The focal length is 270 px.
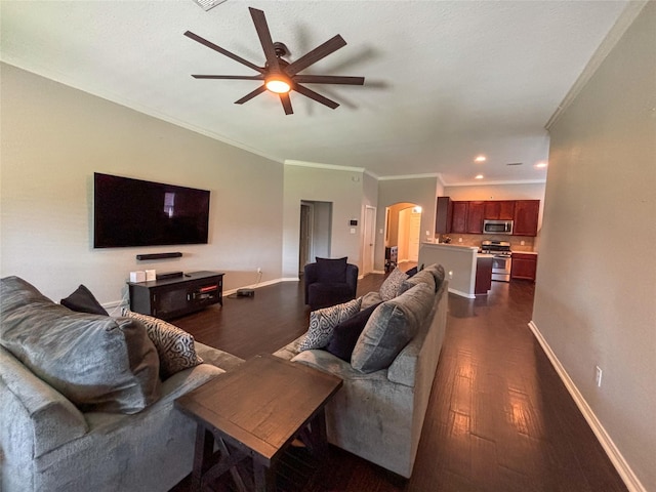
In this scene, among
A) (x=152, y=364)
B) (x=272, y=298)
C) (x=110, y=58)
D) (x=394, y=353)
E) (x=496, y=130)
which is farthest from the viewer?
(x=272, y=298)

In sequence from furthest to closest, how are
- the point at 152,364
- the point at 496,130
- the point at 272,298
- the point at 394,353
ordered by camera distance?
1. the point at 272,298
2. the point at 496,130
3. the point at 394,353
4. the point at 152,364

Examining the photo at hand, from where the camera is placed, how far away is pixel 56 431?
0.87 meters

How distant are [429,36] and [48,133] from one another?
12.6 ft

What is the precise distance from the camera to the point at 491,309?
4.57 m

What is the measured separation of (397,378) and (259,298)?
3780 millimetres

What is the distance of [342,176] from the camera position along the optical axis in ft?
21.7

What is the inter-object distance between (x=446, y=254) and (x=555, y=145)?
2.98 meters

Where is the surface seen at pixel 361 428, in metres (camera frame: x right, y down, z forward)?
(0.18, 1.00, 1.48)

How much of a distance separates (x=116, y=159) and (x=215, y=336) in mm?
2533

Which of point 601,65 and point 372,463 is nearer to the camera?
point 372,463

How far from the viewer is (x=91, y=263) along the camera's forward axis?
326 centimetres

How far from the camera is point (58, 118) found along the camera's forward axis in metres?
2.91

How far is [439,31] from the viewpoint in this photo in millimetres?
2039

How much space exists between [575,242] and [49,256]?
529cm

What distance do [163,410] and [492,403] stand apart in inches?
88.1

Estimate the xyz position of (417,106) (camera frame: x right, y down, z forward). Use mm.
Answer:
(1081, -1687, 3254)

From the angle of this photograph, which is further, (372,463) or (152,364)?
(372,463)

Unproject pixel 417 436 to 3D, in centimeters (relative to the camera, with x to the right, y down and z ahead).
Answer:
(51, 109, 155)

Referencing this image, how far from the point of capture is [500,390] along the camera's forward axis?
7.39ft

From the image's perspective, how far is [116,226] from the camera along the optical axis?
3365mm

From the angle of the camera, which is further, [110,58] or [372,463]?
[110,58]

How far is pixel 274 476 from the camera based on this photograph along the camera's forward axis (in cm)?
100
